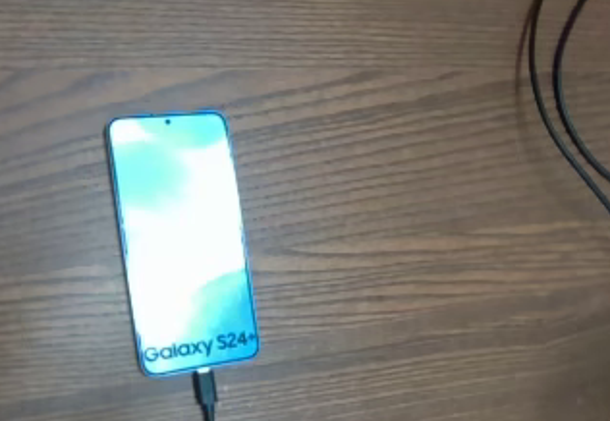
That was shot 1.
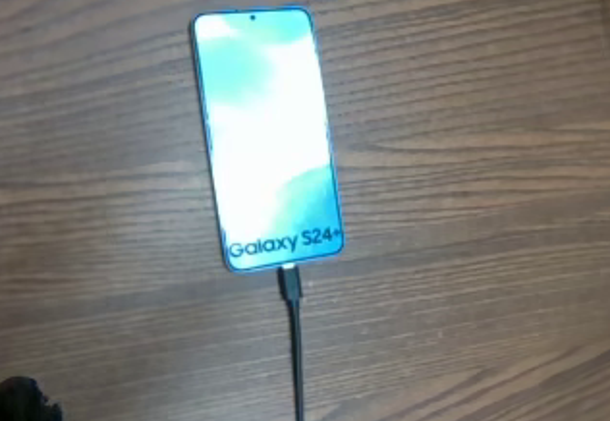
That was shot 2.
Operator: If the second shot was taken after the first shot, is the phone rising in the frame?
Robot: yes
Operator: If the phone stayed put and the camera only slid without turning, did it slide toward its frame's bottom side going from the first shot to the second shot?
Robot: yes
